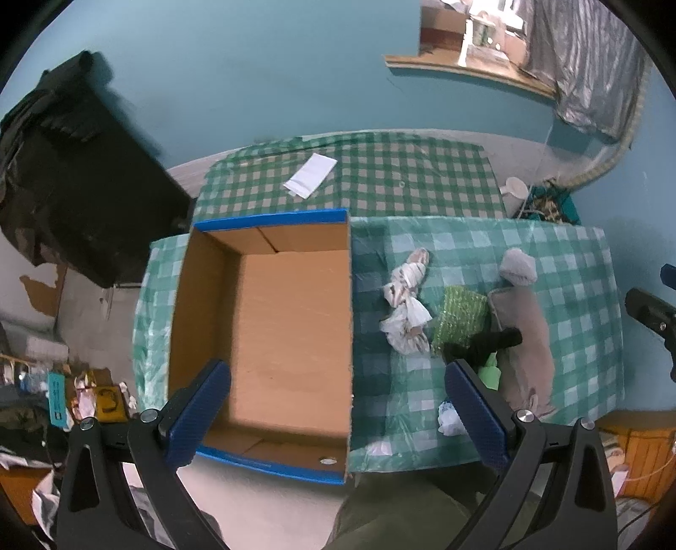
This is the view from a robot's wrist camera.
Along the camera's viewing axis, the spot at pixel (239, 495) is 57 cm out.
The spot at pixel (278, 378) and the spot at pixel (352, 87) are 85 cm apart.
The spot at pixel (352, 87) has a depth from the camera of 67 cm.
